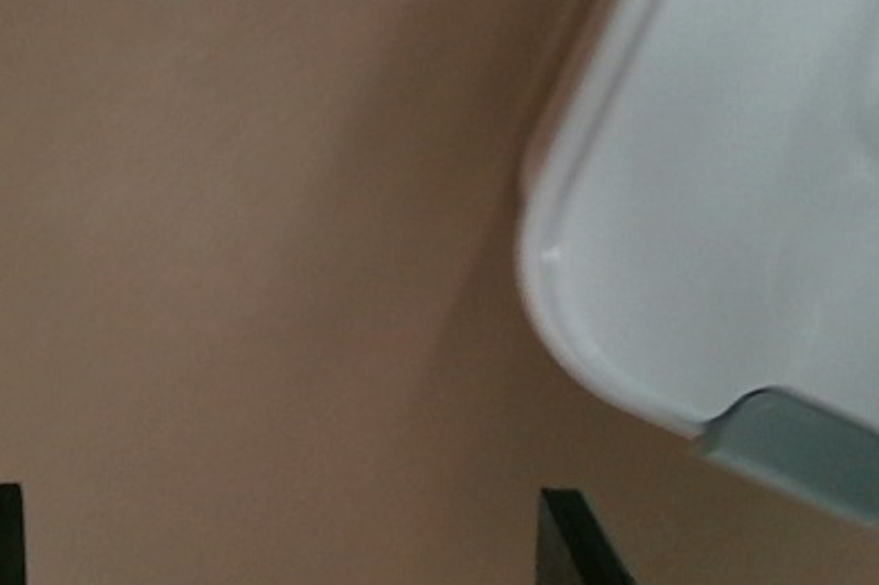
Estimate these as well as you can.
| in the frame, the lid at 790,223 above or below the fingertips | above |
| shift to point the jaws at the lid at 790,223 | 6.0 inches to the right; 1.5 inches up |
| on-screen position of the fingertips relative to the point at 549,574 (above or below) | above |
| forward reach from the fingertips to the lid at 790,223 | 4.5 inches |
